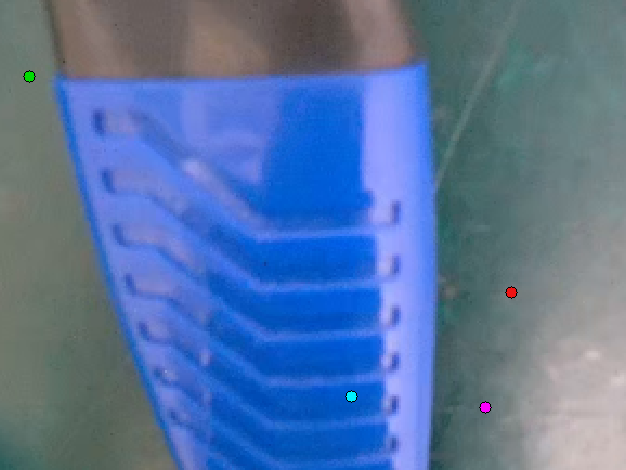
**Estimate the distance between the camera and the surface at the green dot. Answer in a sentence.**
Along the camera's viewing axis, the surface at the green dot is 6.7 centimetres out.

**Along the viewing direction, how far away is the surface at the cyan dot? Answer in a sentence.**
The distance between the lens and the surface at the cyan dot is 6.7 centimetres.

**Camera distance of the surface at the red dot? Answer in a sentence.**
The z-distance from the camera to the surface at the red dot is 7.5 centimetres.

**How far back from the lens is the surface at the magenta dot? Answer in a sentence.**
The distance from the camera to the surface at the magenta dot is 8.0 centimetres.

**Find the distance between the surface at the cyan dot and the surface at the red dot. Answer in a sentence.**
The surface at the cyan dot and the surface at the red dot sit about 2.3 centimetres from each other.

